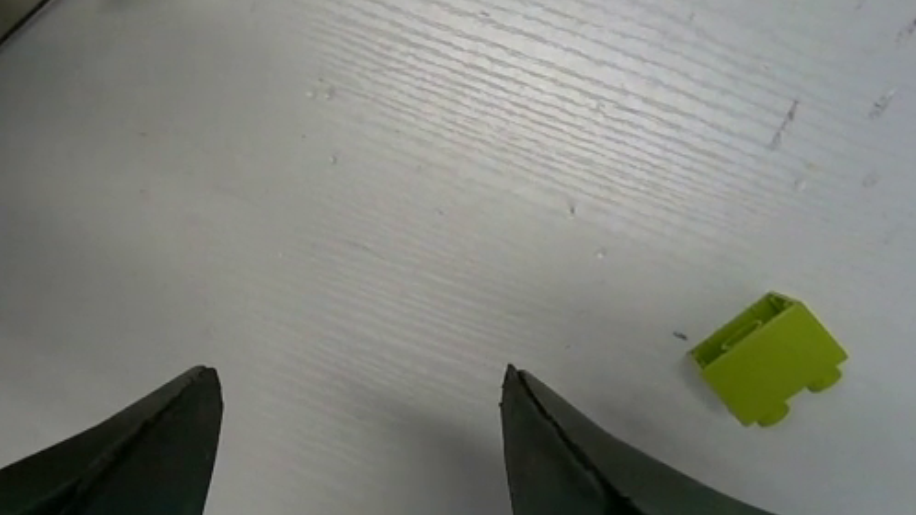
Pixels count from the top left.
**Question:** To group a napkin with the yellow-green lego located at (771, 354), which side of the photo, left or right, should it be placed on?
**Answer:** right

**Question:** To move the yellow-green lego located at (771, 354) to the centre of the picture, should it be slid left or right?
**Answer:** left

